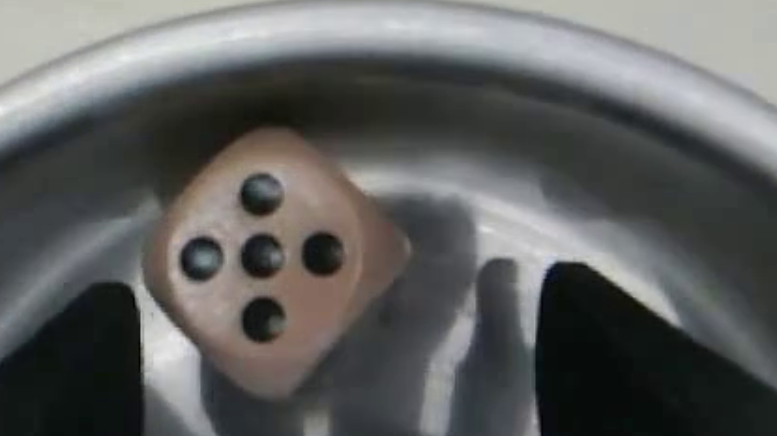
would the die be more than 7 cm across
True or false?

false

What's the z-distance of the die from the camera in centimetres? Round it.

12

